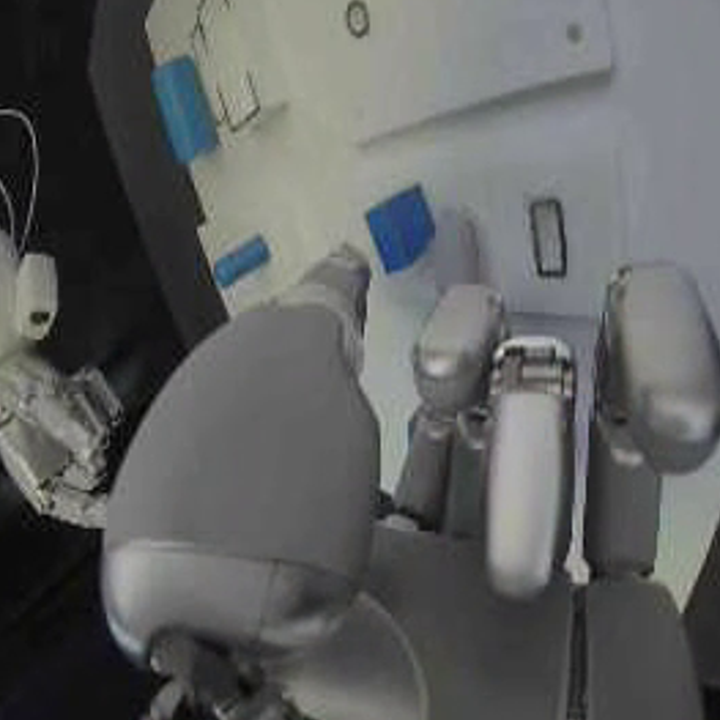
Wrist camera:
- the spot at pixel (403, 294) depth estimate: 7.4 inches
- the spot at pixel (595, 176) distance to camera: 3.8 inches
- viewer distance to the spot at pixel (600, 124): 3.6 inches
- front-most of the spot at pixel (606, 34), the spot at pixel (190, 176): The spot at pixel (606, 34)
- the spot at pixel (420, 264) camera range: 6.6 inches
